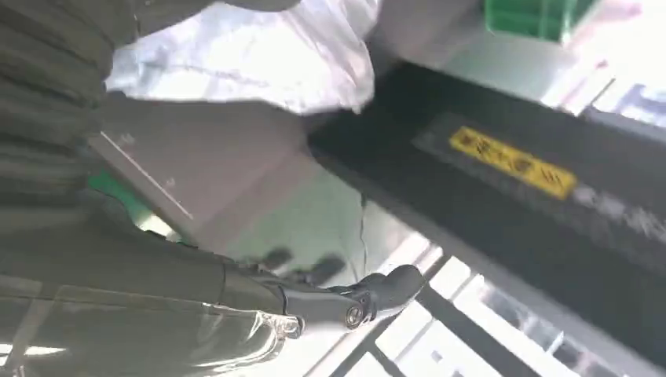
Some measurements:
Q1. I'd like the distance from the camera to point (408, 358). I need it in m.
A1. About 2.624 m from the camera.

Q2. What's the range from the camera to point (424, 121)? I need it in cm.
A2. 29.9 cm, roughly.

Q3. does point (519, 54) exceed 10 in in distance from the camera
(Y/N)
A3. Y

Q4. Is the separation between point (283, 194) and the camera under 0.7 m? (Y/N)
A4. Y

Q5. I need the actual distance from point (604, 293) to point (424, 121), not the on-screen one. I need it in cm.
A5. The distance is about 17.8 cm.

